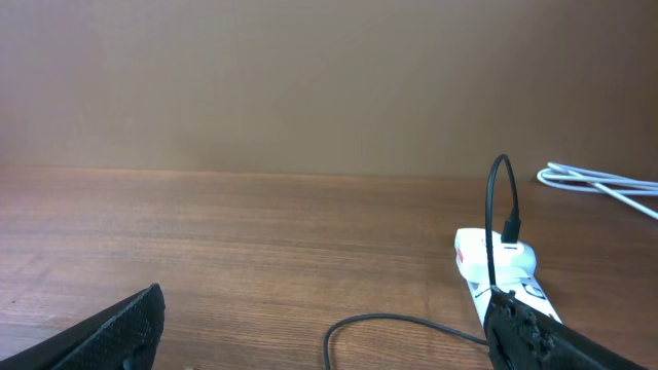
Query: How far is the point at [399, 50] from me, looking through this camera?
a. 54 cm
b. 154 cm
c. 91 cm
d. 260 cm
Result: a. 54 cm
Query: Can you tell how far the point at [591, 241] is from the camera?
a. 135 cm
b. 76 cm
c. 43 cm
Result: c. 43 cm
Query: Which one is less deep in the scene, the point at [446, 59] or the point at [654, 293]?
a. the point at [446, 59]
b. the point at [654, 293]
Result: b. the point at [654, 293]
Query: Estimate depth: the point at [209, 23].
a. 55 cm
b. 32 cm
Result: a. 55 cm
Query: What is the true 3D distance from the point at [654, 293] to the point at [446, 59]?
a. 40 cm
b. 10 cm
c. 20 cm
Result: a. 40 cm
Query: Where along the depth axis is the point at [424, 353], counting from the camera?
a. 29 cm
b. 41 cm
c. 58 cm
d. 82 cm
Result: a. 29 cm
Query: Estimate depth: the point at [155, 278].
a. 68 cm
b. 38 cm
c. 120 cm
Result: b. 38 cm
Query: Roughly how far is the point at [424, 353] from the point at [155, 278] in the actual scene?
a. 30 cm
b. 64 cm
Result: a. 30 cm
